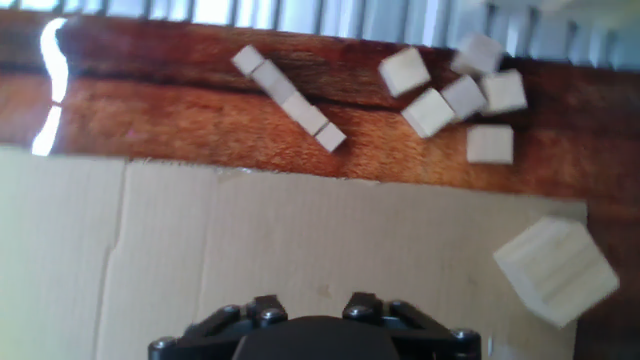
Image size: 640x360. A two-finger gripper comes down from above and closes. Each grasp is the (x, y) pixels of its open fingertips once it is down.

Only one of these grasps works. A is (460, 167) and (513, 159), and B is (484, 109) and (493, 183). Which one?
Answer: A

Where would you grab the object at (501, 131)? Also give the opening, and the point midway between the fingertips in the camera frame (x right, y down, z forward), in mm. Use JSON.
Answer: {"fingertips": [[449, 173], [526, 127]], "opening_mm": 84, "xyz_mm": [153, -23, 420]}

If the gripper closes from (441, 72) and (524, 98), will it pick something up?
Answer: Yes

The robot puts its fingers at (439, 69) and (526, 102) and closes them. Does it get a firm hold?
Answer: Yes

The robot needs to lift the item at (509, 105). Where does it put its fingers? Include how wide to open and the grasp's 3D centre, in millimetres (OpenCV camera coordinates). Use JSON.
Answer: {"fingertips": [[472, 31], [516, 116]], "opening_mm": 89, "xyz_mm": [159, -95, 422]}

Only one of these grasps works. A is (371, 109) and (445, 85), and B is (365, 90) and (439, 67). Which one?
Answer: B

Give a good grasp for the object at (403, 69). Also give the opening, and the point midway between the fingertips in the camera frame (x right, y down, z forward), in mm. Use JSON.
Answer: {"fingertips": [[376, 88], [427, 65]], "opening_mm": 52, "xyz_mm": [74, -92, 420]}

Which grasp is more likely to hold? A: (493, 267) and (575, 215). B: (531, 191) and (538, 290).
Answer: A

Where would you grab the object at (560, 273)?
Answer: [[501, 241], [553, 327]]

